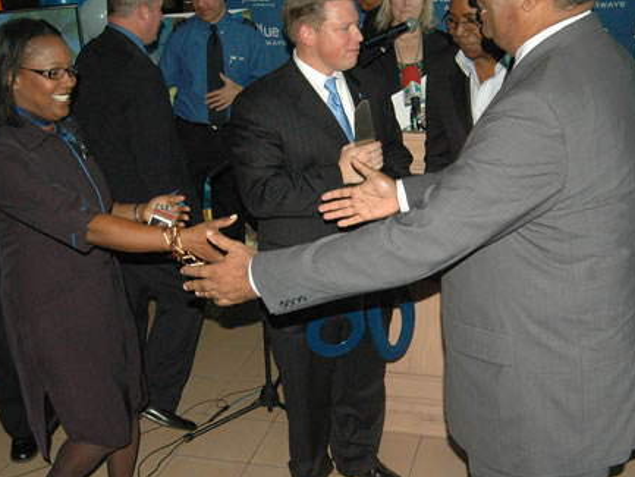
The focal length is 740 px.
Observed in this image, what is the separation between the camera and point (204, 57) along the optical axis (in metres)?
5.07

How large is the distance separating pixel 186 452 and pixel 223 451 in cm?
17

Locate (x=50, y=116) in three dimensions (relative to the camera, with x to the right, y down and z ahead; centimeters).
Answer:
(-86, -39, 250)

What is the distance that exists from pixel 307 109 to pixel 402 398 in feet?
5.05

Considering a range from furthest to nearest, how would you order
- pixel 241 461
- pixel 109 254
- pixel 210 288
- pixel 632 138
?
pixel 241 461 → pixel 109 254 → pixel 210 288 → pixel 632 138

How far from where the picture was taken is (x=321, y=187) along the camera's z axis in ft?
8.81

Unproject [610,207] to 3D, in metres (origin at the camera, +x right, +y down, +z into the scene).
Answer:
(0.66, -0.07, 1.63)

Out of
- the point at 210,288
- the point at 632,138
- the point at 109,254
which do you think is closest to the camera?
the point at 632,138

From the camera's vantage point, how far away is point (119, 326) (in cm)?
262

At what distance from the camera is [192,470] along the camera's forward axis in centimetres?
340

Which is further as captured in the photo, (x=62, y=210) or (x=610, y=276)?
(x=62, y=210)

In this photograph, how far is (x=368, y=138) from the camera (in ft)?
8.99

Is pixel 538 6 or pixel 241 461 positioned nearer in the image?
pixel 538 6

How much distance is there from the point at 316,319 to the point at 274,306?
92 cm

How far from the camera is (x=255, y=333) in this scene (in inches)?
185

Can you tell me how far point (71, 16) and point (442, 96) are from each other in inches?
134

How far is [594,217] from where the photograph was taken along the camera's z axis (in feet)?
5.31

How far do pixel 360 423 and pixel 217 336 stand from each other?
176cm

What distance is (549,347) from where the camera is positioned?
5.63 feet

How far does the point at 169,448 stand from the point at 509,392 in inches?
88.2

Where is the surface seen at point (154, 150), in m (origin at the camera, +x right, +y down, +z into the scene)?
(-0.75, -0.41, 3.55)

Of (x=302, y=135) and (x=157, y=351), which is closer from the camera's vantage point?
(x=302, y=135)

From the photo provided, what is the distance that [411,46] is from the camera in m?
4.21
